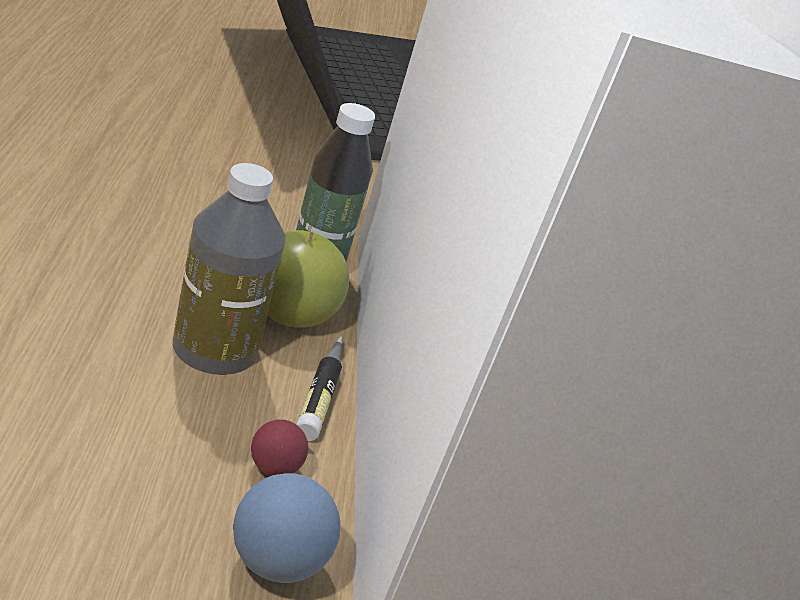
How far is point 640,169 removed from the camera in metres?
0.39

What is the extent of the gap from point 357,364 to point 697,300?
0.42 meters

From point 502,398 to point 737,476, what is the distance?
132 millimetres

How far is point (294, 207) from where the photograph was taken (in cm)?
98.7

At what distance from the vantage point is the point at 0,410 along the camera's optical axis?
0.68 metres

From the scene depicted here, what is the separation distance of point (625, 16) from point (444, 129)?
0.28m

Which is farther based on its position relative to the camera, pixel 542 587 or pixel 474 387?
pixel 542 587

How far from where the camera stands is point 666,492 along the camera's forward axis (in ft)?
1.63

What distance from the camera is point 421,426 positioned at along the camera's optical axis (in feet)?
1.78

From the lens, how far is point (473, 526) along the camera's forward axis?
50.8 centimetres

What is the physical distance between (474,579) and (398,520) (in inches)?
2.06

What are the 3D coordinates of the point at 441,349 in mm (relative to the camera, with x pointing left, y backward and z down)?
(-22, -532, 27)

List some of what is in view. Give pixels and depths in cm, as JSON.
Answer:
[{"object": "bottle", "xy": [229, 276], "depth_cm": 70.9}, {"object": "ball", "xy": [286, 528], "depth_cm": 58.7}]

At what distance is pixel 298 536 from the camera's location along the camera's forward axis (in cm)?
58.8

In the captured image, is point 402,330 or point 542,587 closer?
point 542,587

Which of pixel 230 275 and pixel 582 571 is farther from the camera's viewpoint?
pixel 230 275

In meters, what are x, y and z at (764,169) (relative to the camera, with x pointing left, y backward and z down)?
(-0.143, -0.389, -0.051)

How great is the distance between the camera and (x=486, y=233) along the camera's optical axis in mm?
488
